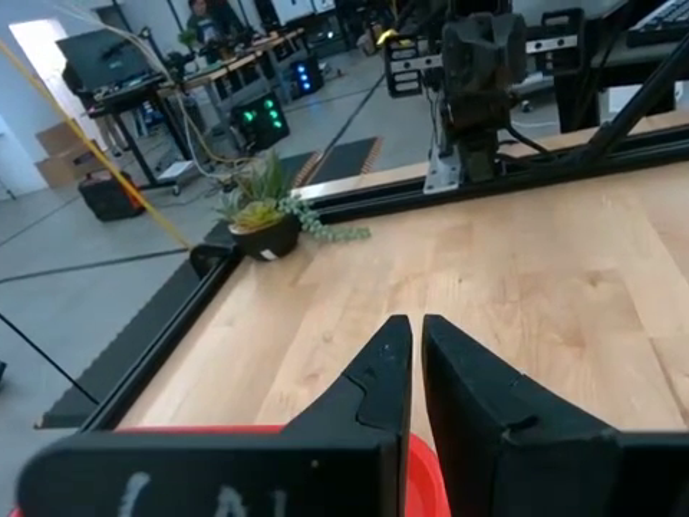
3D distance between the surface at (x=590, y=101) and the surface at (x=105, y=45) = 433cm
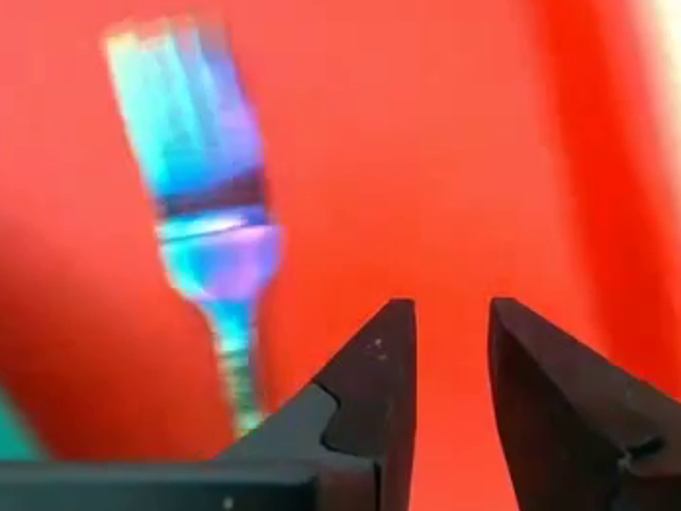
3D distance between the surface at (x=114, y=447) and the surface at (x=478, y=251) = 10cm
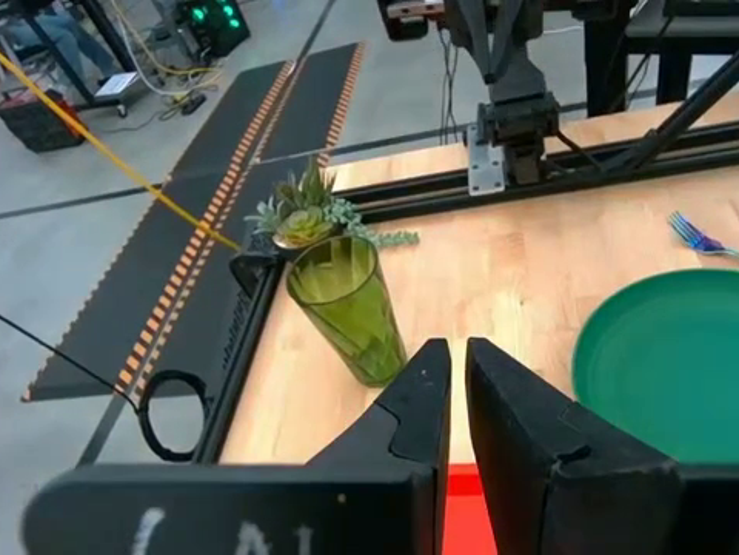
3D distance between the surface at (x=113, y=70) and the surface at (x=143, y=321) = 324cm
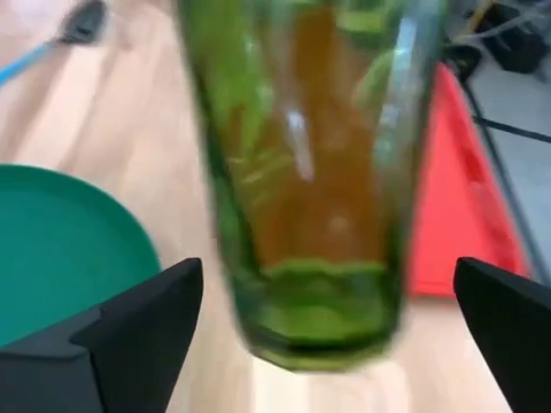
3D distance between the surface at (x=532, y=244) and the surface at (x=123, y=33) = 182cm
